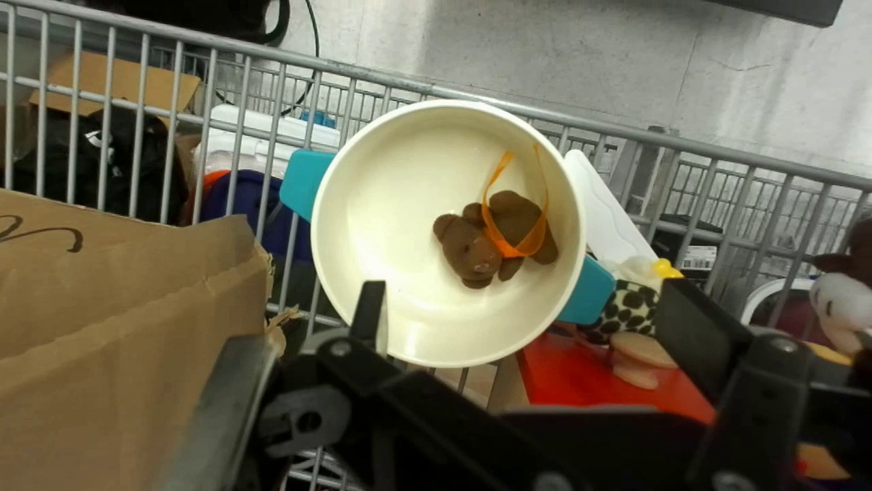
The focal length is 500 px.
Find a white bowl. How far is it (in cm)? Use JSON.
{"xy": [413, 166], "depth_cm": 26.1}
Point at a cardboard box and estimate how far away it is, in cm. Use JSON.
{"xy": [131, 294], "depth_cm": 20.6}
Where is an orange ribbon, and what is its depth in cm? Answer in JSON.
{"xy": [528, 246], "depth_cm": 25.6}
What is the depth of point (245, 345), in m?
0.112
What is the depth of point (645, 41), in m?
0.923
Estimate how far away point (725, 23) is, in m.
0.903
